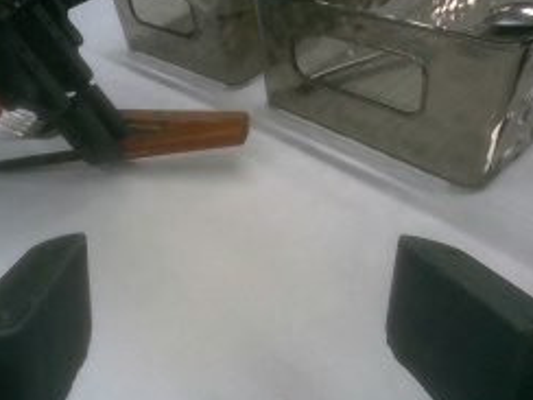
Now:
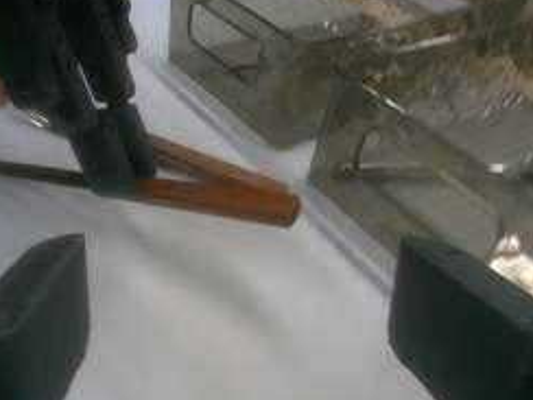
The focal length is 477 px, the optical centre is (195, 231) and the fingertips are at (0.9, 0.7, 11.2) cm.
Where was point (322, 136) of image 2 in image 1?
[265, 58]
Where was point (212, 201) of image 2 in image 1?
[179, 140]
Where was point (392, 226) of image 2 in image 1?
[353, 116]
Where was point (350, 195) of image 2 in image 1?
[309, 103]
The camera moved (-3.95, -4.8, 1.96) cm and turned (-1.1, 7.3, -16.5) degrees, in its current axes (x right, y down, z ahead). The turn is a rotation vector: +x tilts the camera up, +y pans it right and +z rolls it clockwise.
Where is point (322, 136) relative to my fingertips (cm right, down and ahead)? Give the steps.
In image 1: (265, 58)
Lens distortion: small
Without the rotation = (265, 58) rotated by (1.1, -7.3, 16.5) degrees = (252, 69)
Parallax in x = 252 - 322 = -70 px
Pixels from centre = 252 - 195 = 57 px
Depth = (focal length · move right - pixels from centre · move ahead) / parallax = (477 · (-3.95) - 57 · 1.96) / (-70) = (-1884.15 - 111.72) / (-70) = -1995.87 / (-70) = 28.5 cm
Right of the camera = (x - centre x) · depth / focal length = (322 - 195) · 28.5 / 477 = 7.6 cm
Down from the camera = (y - centre y) · depth / focal length = (136 - 231) · 28.5 / 477 = -5.7 cm
Offset = (right, down, depth) - fingertips = (7.6, -5.7, 28.5) - (0.9, 0.7, 11.2) = (6.7, -6.4, 17.3) cm
If I closed now, would that point be between the fingertips? no
